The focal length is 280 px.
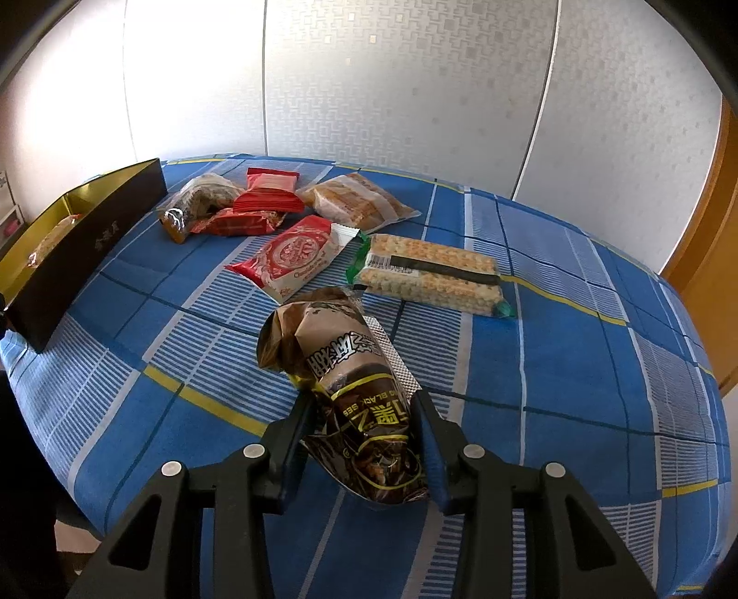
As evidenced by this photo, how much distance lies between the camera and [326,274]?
0.18 meters

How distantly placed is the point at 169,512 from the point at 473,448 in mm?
86

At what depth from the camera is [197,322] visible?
15.1cm

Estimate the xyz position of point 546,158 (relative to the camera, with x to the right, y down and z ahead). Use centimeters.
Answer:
(25.1, -22.4, 28.1)

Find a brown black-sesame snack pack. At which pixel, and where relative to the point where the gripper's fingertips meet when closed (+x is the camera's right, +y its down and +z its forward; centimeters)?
[342,368], offset (-0.9, -1.9, -2.6)

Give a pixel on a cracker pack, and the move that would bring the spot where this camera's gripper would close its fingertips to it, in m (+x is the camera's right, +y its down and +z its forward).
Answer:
(431,272), offset (0.041, -0.067, 0.039)

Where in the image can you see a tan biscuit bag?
(355,200)

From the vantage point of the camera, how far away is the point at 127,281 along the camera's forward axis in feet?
0.56

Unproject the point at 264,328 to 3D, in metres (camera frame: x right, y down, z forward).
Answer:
(-0.040, 0.003, 0.109)

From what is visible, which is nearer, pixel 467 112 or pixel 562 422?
pixel 562 422

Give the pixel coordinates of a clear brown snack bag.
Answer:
[199,198]

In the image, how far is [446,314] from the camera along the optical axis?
0.550 ft

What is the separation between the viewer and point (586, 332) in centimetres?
16.6

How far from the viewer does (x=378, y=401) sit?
0.10 meters

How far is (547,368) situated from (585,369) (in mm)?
37

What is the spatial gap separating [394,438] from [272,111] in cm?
45.7

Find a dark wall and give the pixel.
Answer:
[88, 249]

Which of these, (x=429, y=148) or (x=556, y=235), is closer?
(x=556, y=235)

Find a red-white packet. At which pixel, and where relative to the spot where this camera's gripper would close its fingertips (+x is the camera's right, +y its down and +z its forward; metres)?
(295, 258), offset (-0.044, -0.076, 0.042)

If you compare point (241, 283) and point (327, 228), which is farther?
point (327, 228)

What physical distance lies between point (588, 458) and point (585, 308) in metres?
0.13

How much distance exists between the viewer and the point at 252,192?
0.700 ft

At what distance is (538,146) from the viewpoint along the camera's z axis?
273 millimetres
